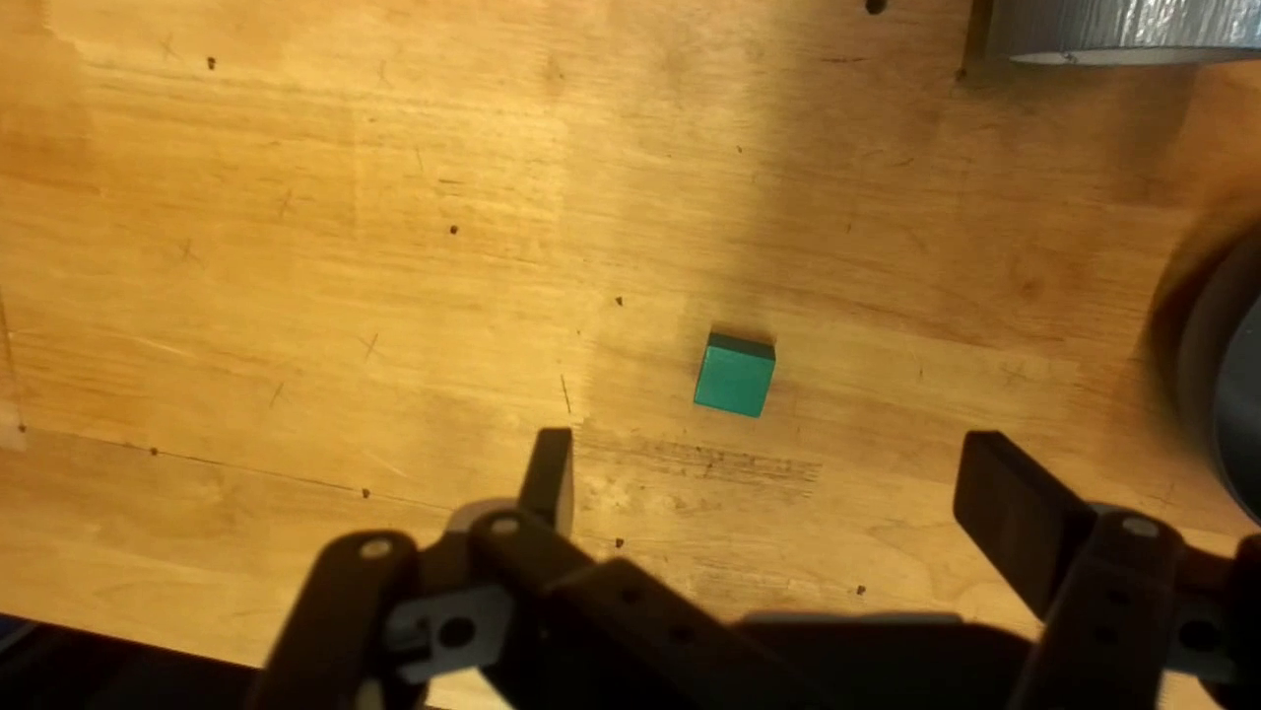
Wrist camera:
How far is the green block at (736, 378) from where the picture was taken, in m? 0.354 m.
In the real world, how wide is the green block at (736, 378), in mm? 34 mm.
